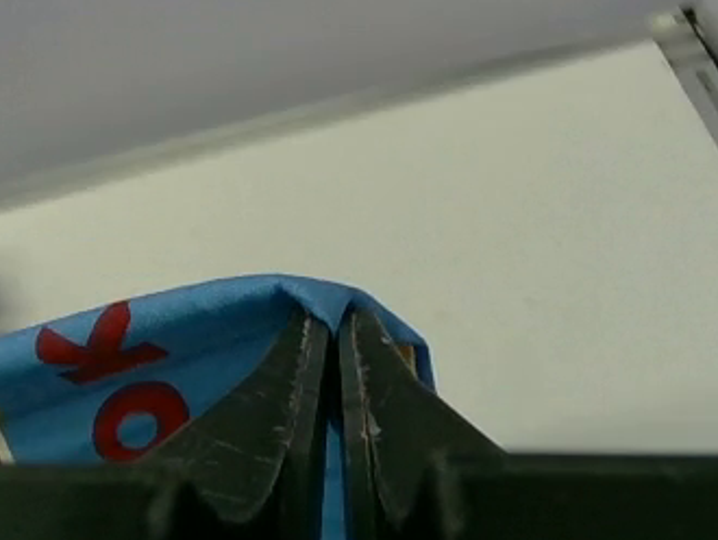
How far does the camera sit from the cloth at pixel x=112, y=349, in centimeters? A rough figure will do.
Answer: 15 cm.
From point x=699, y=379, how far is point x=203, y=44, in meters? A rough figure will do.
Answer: ~0.49 m
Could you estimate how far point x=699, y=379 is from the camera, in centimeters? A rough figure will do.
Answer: Estimated at 56 cm.
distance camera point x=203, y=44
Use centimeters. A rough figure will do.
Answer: Roughly 75 cm.
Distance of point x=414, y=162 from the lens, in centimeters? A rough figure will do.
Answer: That's 74 cm.
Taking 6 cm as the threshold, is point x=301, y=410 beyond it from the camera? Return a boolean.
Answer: True
